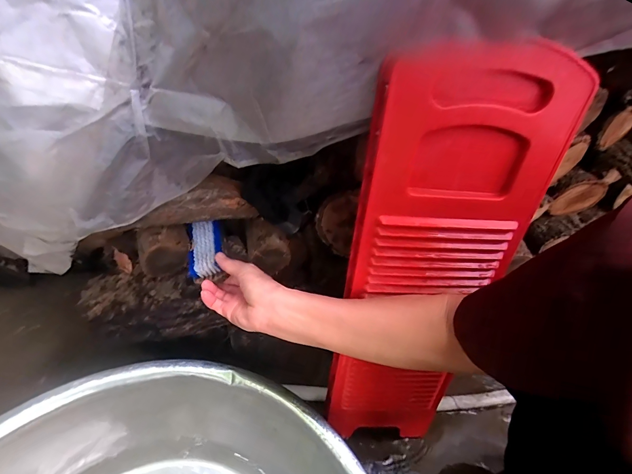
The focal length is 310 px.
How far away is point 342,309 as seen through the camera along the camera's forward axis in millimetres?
377

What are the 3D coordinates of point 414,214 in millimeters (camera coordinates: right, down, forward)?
(112, -26, 357)

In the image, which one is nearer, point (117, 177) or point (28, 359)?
point (117, 177)

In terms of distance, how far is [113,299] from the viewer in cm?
48.9

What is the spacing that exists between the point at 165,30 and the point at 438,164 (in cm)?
30.9

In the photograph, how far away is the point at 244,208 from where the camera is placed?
1.545 ft

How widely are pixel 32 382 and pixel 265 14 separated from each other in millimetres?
763

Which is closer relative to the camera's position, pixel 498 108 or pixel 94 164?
pixel 498 108

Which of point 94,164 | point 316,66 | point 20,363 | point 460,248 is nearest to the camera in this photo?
point 316,66

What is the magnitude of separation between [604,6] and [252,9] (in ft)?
0.96

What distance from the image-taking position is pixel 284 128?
326mm

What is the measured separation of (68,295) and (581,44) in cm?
98.5

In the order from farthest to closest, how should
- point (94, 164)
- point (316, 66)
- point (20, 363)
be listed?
point (20, 363) → point (94, 164) → point (316, 66)

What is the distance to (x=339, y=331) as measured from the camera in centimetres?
36.6

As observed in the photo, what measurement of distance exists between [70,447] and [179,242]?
39.1cm

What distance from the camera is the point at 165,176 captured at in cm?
38.5

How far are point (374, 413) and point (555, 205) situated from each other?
54.1 centimetres

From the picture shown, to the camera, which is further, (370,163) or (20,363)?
(20,363)

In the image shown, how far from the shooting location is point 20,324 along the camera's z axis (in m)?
0.70

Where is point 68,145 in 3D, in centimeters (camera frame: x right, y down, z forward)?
(-25.0, -9.3, 31.8)

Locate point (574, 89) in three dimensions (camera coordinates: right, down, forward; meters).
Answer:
(0.238, -0.136, 0.289)

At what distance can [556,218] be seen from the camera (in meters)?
0.65

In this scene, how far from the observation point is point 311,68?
0.28 m
